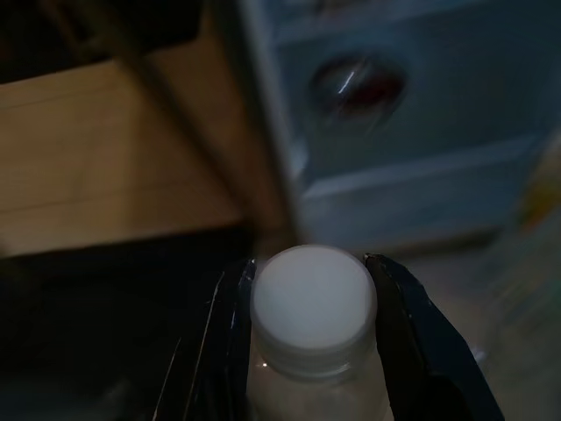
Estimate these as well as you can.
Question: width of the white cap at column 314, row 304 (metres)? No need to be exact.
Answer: approx. 0.03 metres

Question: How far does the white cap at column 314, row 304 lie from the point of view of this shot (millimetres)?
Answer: approx. 87 millimetres

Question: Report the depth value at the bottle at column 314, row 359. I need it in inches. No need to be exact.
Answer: approx. 3 inches

